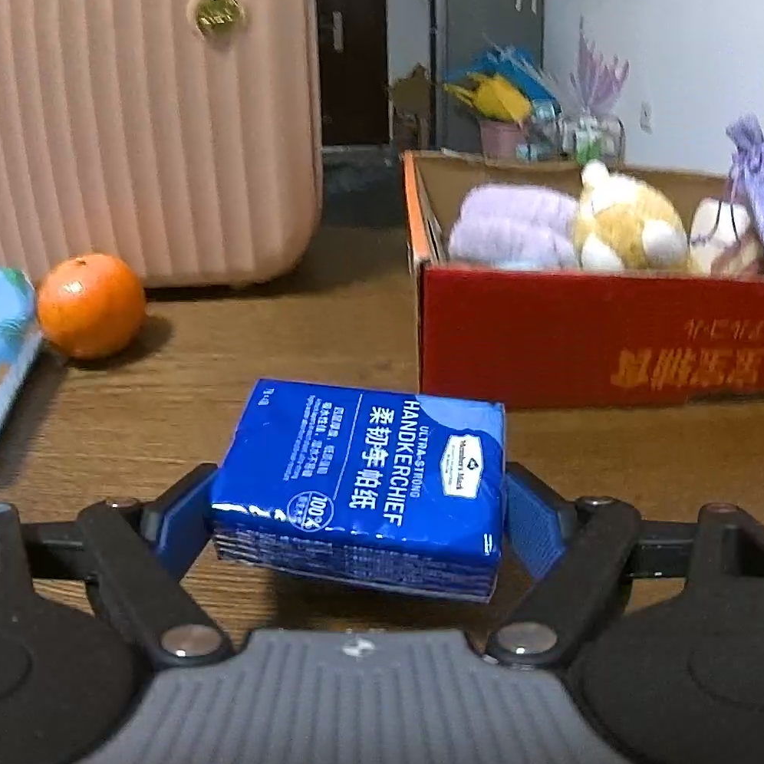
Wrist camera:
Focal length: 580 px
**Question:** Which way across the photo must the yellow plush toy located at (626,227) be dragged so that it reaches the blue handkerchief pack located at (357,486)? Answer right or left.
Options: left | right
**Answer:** left

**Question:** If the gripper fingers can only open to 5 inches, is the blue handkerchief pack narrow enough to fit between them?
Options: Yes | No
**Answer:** Yes

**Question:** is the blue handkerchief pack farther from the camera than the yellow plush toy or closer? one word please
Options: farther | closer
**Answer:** closer

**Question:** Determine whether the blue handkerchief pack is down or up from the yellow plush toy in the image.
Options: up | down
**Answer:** down

